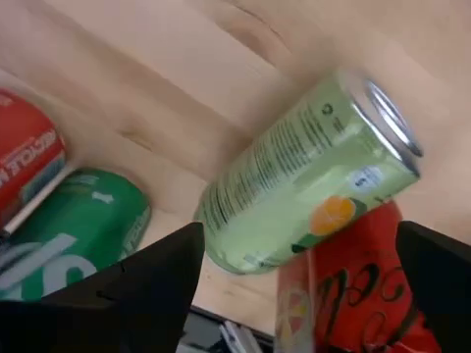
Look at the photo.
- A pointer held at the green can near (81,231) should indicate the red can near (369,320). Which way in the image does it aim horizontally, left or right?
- right
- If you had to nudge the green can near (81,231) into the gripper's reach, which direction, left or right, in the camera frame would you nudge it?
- right
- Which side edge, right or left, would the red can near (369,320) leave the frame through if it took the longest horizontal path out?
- left
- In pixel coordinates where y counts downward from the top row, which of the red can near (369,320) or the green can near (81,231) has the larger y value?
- the red can
